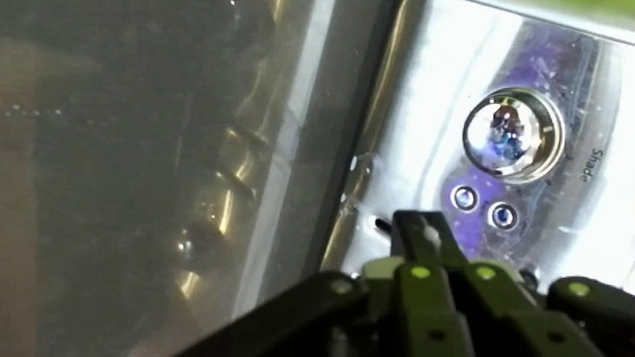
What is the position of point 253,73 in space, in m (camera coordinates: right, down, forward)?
(-0.030, -0.050, 0.272)

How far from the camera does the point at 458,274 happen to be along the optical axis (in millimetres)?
129

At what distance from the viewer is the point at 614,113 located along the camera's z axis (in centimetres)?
21.6

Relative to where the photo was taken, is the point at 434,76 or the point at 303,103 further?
the point at 303,103

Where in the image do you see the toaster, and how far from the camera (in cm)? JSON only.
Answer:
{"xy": [630, 129], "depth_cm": 21.3}

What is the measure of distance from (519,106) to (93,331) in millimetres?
221

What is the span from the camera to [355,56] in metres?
0.30

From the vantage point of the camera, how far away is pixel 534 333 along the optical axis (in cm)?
9.7

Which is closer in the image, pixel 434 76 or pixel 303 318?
pixel 303 318

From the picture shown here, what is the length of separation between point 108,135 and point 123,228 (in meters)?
0.05

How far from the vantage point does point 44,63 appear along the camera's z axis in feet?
0.69

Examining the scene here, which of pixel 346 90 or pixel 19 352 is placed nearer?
pixel 19 352

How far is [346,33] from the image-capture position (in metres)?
0.29

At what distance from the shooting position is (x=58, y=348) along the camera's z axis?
26.5cm

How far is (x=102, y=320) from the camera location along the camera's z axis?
275mm

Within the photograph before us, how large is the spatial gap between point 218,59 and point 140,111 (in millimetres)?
42

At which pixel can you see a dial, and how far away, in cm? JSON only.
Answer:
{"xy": [512, 134], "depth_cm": 23.1}

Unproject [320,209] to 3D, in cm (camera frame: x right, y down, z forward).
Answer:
(0.2, 1.8, 33.2)

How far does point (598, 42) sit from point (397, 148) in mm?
99
